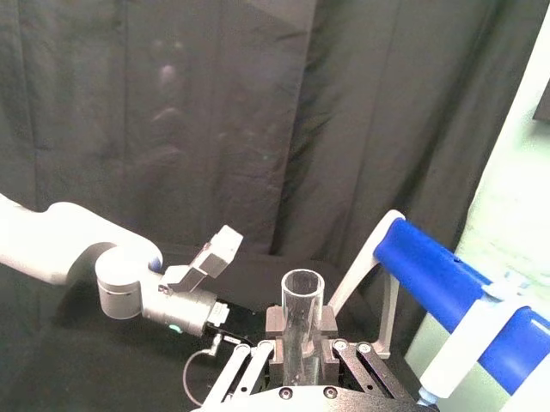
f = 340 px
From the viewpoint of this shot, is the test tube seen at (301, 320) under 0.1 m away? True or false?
false
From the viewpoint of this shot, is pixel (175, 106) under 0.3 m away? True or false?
false
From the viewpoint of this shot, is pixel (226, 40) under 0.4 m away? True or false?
false
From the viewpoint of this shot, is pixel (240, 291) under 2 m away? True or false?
true
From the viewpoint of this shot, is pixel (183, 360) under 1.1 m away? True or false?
true
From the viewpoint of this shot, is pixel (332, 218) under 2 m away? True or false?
true
